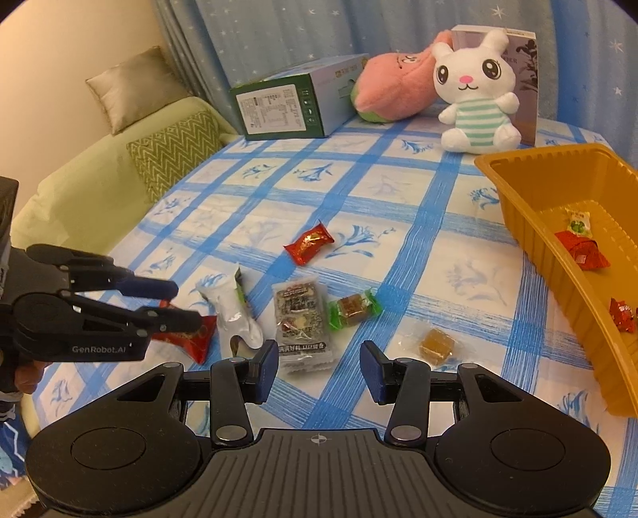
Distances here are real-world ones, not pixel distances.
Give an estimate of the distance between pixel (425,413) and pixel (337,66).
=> I get 23.3 inches.
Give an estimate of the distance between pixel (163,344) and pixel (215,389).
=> I get 9.2 inches.
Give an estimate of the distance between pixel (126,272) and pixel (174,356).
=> I get 3.7 inches.
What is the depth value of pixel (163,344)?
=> 10.5 inches or so.
